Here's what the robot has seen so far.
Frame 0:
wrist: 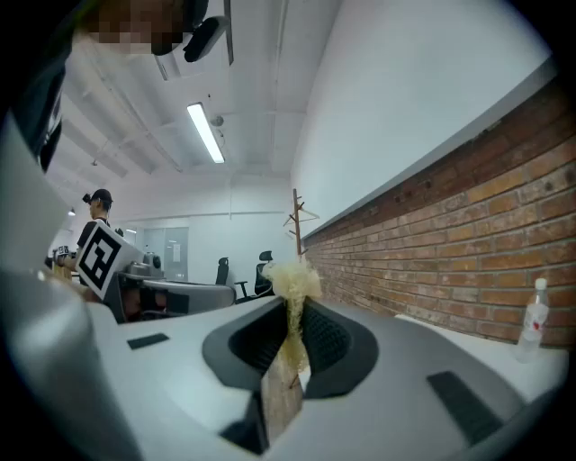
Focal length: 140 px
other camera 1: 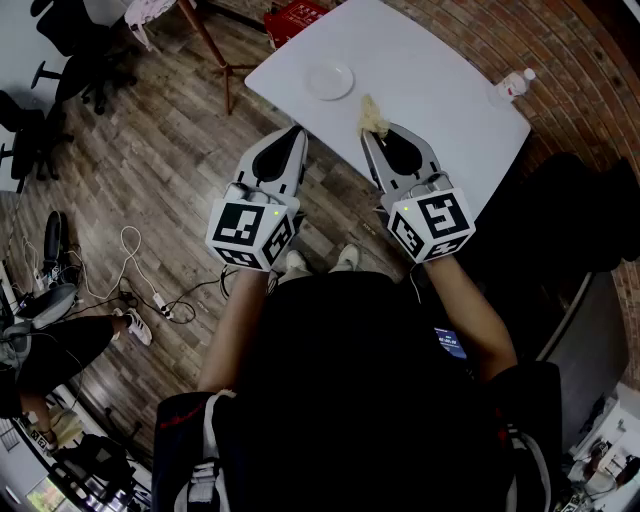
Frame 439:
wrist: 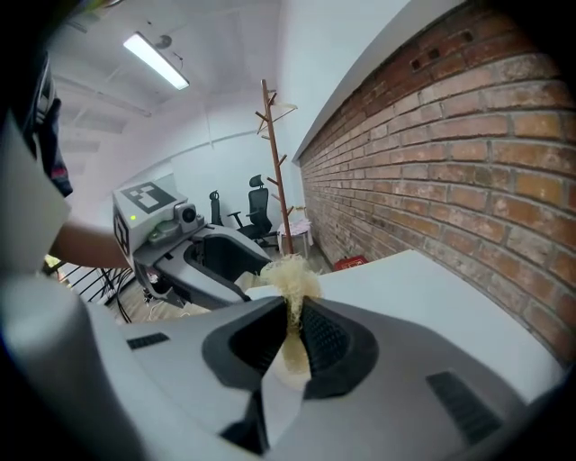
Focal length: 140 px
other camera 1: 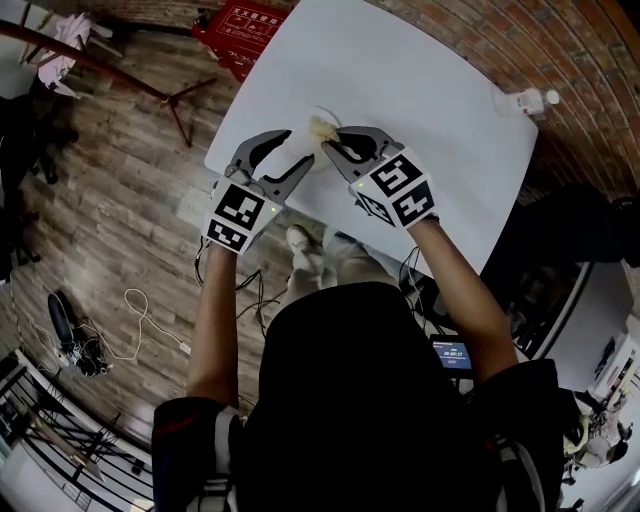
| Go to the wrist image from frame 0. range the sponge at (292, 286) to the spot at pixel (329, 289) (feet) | 5.4 |
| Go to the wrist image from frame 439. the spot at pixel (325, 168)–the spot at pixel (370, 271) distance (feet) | 3.5 |
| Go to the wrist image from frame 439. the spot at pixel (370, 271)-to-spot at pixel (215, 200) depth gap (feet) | 5.9 |
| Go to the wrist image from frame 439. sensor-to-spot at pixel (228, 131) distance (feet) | 6.9 |
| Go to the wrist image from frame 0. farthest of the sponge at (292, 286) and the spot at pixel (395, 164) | spot at pixel (395, 164) |
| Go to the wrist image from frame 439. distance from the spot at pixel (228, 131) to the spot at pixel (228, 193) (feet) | 4.0 |
